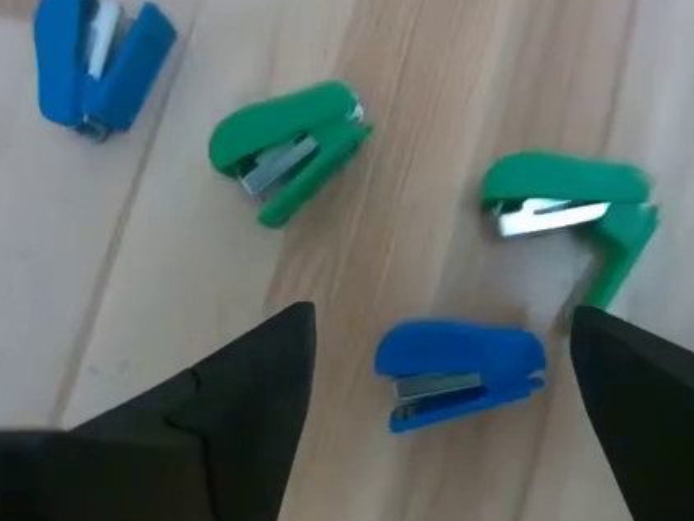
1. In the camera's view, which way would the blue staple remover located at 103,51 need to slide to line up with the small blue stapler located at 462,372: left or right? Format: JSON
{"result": "right"}
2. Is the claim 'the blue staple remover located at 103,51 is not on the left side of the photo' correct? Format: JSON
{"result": "no"}
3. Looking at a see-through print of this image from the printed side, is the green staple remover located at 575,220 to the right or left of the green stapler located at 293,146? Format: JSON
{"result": "right"}
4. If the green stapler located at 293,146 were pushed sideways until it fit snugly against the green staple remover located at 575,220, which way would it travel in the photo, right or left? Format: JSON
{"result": "right"}
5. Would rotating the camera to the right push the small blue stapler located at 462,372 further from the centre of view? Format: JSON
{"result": "no"}
